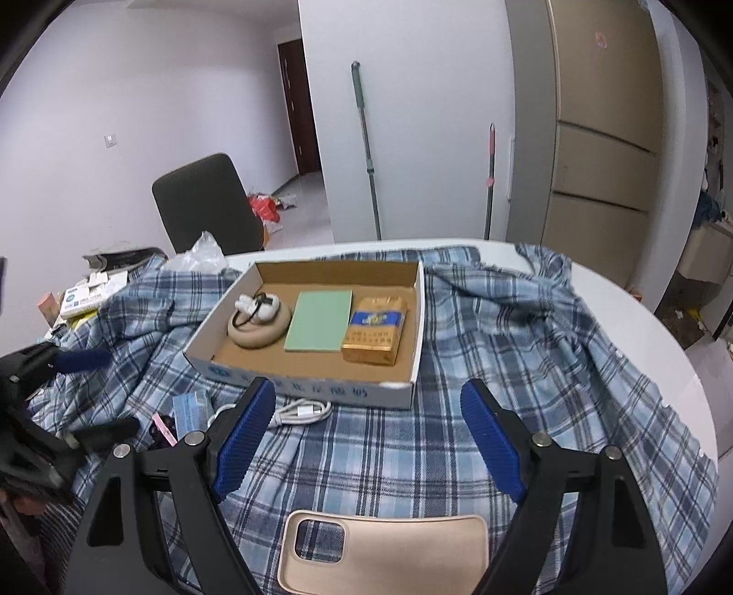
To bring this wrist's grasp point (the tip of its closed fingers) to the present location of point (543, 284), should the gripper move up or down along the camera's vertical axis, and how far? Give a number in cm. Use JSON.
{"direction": "up", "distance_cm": 6.0}

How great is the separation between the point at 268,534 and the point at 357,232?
1.452 metres

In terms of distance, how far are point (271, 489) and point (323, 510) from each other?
0.045 meters

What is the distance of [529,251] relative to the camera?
398 mm

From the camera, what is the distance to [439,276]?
35.8 cm

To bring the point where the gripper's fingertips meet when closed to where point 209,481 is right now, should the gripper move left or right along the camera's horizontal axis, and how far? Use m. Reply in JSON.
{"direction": "left", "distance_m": 0.043}

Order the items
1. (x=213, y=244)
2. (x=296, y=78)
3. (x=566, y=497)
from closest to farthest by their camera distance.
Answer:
(x=566, y=497), (x=213, y=244), (x=296, y=78)

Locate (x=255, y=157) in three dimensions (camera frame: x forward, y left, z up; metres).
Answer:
(2.698, 1.235, 1.676)

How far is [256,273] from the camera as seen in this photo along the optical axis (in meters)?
0.389

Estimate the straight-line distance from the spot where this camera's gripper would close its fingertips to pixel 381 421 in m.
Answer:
0.123

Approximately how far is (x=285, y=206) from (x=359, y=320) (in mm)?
2833

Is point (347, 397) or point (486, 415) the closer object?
point (486, 415)

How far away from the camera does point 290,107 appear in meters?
3.154

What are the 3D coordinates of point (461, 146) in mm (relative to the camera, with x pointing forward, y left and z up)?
(1102, -445, 738)

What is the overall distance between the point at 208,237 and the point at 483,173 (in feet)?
4.003

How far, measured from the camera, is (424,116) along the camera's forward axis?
1041 millimetres

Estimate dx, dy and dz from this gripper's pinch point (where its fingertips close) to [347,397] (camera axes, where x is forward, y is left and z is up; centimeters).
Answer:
(10.4, 1.6, -4.2)

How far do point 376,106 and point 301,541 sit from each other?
1403 millimetres

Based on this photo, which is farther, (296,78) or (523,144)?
(296,78)

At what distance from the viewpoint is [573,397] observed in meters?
0.193

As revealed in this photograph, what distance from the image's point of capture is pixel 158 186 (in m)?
0.773

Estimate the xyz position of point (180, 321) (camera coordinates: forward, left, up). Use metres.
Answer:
(0.330, 0.256, -0.022)

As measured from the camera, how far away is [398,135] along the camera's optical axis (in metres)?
1.120

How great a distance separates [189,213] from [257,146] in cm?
236.1

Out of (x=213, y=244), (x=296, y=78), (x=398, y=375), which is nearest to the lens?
(x=398, y=375)

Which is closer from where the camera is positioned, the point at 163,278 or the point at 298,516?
the point at 298,516

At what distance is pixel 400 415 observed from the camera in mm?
235
